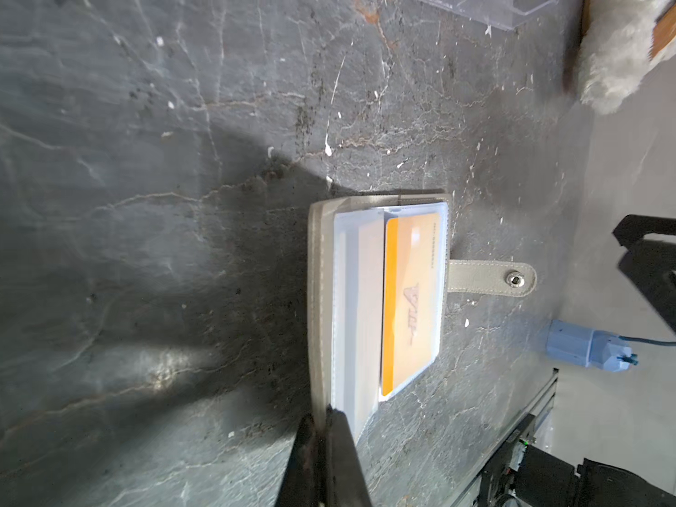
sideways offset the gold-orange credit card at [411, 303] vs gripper 4.6 centimeters to the right.
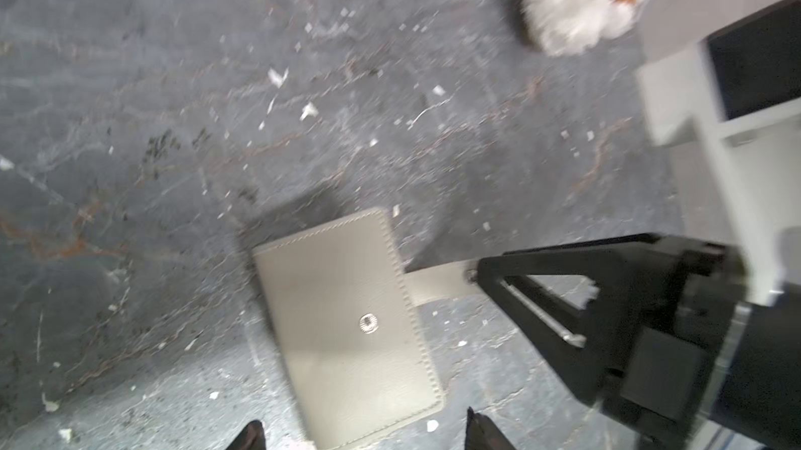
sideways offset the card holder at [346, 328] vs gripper 1.1 centimeters to the left.
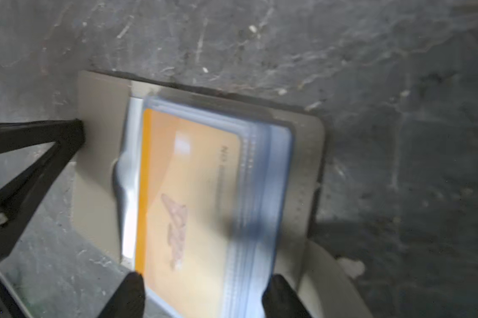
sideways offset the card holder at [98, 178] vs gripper 7.5 centimeters to the left.
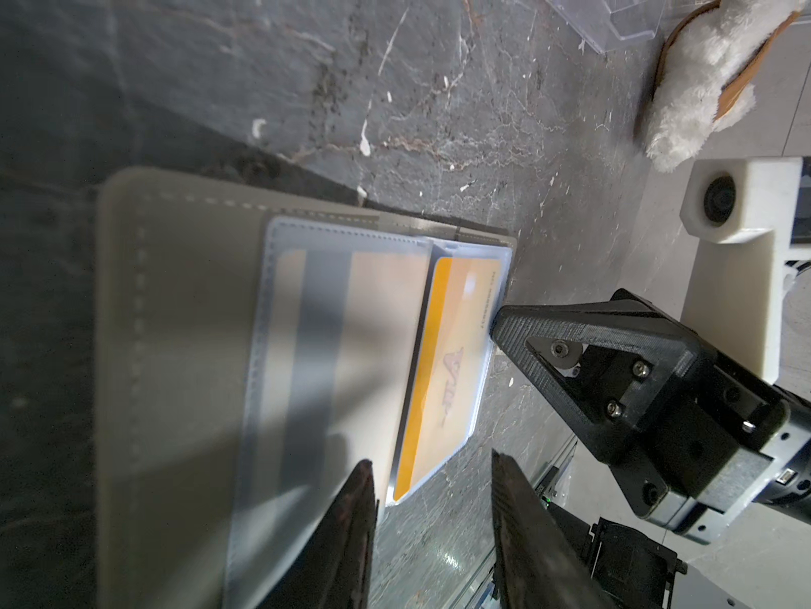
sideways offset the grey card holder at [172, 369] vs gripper 5.2 centimeters to the left.
